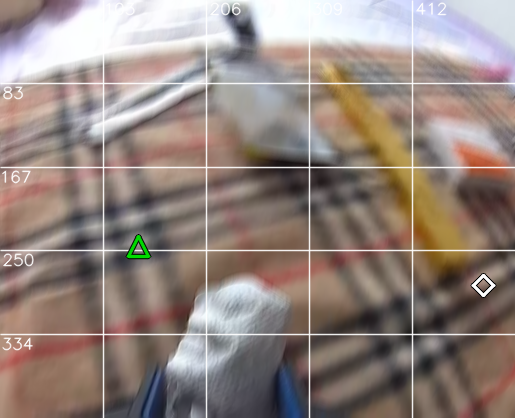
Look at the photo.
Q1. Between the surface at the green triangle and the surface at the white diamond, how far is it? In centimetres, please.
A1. about 16.9 cm

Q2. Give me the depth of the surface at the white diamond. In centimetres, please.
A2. about 16.6 cm

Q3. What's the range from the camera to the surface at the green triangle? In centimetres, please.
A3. about 15.3 cm

